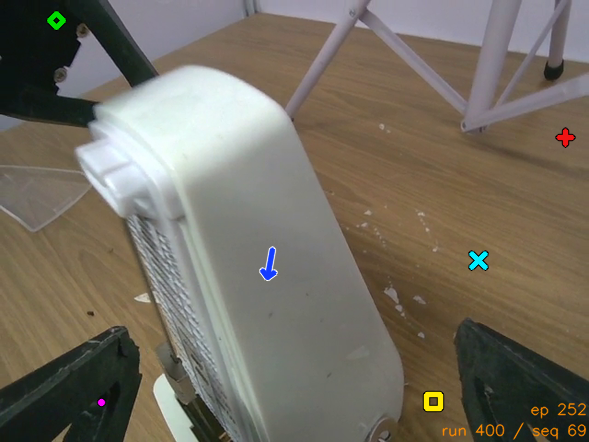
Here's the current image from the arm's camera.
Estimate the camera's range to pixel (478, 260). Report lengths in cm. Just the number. 26.9
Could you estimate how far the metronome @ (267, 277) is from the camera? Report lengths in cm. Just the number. 7.8
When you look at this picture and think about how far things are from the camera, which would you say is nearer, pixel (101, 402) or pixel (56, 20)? pixel (101, 402)
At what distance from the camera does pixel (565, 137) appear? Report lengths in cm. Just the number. 35.6
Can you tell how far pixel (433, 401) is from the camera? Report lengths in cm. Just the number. 20.6
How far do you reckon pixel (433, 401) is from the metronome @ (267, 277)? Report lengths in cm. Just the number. 17.9
